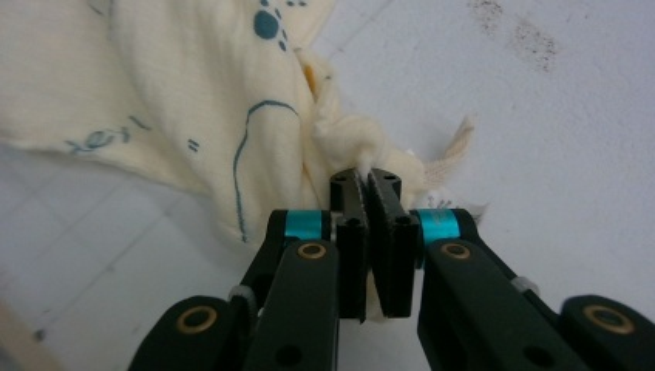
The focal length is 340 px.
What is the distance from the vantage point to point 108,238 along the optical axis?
11.0cm

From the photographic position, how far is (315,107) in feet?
0.375

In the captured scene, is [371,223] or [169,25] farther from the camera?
[169,25]

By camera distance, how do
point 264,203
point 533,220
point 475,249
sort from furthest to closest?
1. point 533,220
2. point 264,203
3. point 475,249

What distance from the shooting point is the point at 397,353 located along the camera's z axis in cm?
10.3

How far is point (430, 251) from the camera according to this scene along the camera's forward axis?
68mm

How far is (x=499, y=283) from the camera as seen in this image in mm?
59

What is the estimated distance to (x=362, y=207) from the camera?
82mm

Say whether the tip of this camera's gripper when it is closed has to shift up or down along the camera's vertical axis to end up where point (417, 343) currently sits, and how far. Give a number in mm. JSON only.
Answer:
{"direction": "down", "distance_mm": 43}

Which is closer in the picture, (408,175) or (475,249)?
(475,249)

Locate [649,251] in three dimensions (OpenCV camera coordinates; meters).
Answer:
(0.116, 0.024, 0.120)

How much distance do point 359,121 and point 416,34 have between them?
72mm

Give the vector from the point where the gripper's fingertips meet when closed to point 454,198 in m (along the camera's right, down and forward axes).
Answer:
(0.038, -0.002, 0.009)

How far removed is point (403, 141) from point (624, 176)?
8.8 centimetres

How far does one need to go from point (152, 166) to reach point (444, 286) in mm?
88

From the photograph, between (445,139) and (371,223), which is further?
(445,139)

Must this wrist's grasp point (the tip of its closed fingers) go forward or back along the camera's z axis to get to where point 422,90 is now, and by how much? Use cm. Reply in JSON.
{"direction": "forward", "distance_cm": 2.6}

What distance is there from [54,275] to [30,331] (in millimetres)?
16

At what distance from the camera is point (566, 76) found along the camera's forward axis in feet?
0.481

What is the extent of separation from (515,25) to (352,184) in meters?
0.125

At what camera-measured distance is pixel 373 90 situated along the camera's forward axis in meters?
0.136

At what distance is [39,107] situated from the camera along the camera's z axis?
0.123 meters

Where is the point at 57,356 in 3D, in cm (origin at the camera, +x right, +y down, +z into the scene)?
(-7.8, 5.0, 9.7)

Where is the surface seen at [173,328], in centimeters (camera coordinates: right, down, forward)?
(-2.4, 2.3, 5.3)

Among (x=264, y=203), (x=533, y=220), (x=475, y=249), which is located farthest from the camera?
(x=533, y=220)

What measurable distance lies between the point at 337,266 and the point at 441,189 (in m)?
0.067

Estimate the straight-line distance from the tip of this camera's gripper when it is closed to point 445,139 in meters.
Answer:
0.048
